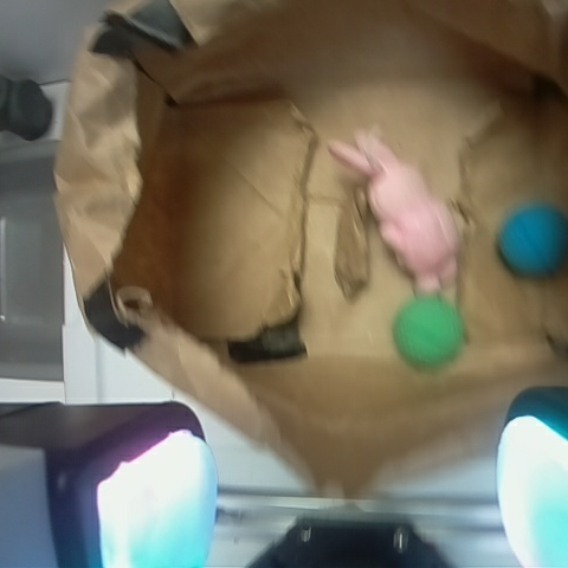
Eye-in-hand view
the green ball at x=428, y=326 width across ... 0.038 m
